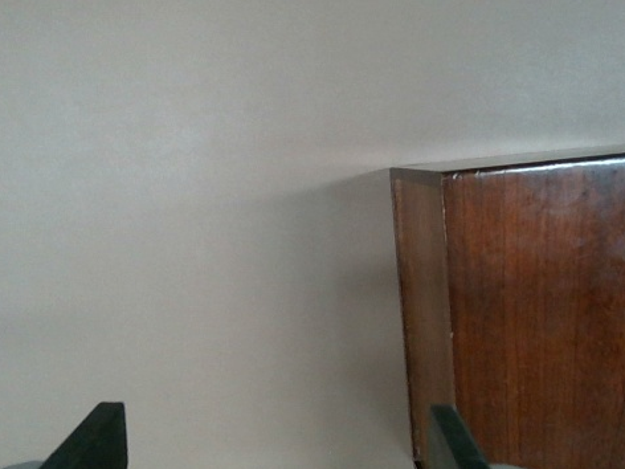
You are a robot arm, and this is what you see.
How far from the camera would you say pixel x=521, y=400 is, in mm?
368mm
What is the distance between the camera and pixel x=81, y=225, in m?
0.561m
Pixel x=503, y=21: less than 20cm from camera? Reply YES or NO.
NO
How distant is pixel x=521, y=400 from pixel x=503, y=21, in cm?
38.5cm
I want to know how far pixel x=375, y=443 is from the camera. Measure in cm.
59.8cm
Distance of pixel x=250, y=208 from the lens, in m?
0.560m
